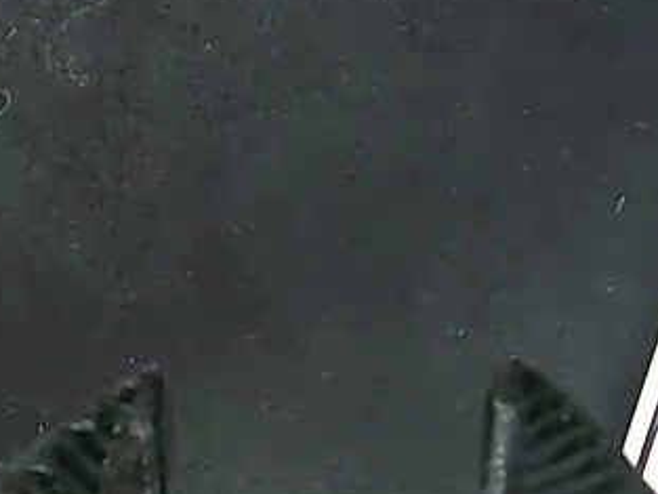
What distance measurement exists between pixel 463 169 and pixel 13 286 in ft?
0.334

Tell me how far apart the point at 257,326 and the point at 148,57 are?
0.065 meters

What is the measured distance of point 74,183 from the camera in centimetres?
19.9

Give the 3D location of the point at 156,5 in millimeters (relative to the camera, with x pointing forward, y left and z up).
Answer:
(188, 34, 48)

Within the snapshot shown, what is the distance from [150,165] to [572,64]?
90 mm

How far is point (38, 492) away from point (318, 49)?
11.8cm

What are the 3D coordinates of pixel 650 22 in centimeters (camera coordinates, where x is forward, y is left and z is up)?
(20.1, -6.5, 4.6)

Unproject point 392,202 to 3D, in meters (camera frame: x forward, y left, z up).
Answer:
(0.209, -0.014, 0.010)

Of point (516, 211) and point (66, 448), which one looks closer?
point (66, 448)

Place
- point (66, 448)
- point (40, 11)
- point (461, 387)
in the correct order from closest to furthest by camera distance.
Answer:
point (66, 448), point (40, 11), point (461, 387)

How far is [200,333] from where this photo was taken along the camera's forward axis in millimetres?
216

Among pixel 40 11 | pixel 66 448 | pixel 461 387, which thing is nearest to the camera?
pixel 66 448

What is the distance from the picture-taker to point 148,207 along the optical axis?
0.203 m

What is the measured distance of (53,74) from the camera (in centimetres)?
19.0

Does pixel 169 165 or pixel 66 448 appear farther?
pixel 169 165

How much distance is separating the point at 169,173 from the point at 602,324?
0.106 metres

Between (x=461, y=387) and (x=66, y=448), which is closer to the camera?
(x=66, y=448)

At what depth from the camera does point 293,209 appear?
207mm

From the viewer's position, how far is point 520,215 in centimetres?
21.4

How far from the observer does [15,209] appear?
0.199 m

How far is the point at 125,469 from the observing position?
11.2cm

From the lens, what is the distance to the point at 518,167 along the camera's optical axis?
8.26 inches
